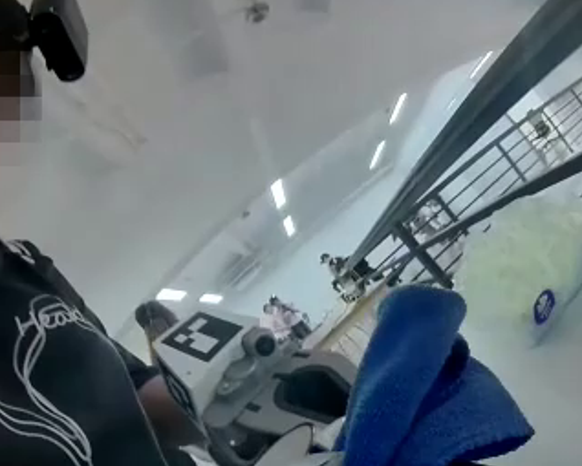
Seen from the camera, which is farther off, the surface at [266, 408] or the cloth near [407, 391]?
The surface at [266, 408].

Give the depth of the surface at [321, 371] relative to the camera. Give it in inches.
About 8.2 inches.

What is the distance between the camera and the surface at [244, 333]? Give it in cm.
About 23.4 centimetres.

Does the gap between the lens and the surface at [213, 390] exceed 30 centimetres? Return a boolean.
False

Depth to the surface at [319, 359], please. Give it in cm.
About 22.0 centimetres.

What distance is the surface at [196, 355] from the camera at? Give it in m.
About 0.215 metres.

